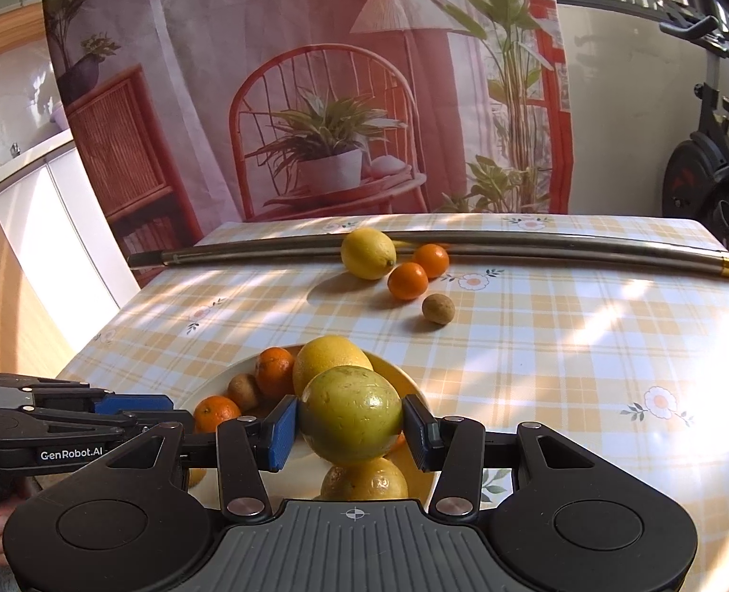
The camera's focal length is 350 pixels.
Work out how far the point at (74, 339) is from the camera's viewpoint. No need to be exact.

Approximately 96 centimeters.

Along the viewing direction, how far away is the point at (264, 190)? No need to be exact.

The camera is 74 centimeters from the point at (264, 190).

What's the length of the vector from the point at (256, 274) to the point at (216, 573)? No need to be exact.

Around 45 centimeters.

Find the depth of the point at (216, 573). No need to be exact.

Looks like 4 centimeters.

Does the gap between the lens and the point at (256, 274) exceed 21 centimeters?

yes

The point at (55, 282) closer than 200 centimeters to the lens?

yes

